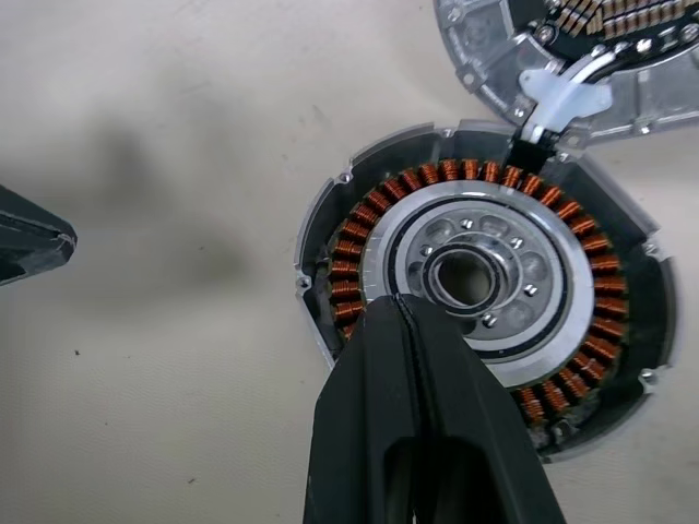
nearer of the spot at pixel column 654, row 107 and the spot at pixel column 81, row 168:
The spot at pixel column 654, row 107.
direct distance the spot at pixel column 271, row 142–the motor housing at column 490, row 284:
4 inches.
true distance the spot at pixel column 118, row 33 to the spot at pixel column 81, row 168:
3 inches.
depth reading for the motor housing at column 490, row 284:
4 inches.
depth at the spot at pixel column 271, row 142:
6 inches.
depth to the spot at pixel column 675, row 308:
4 inches.
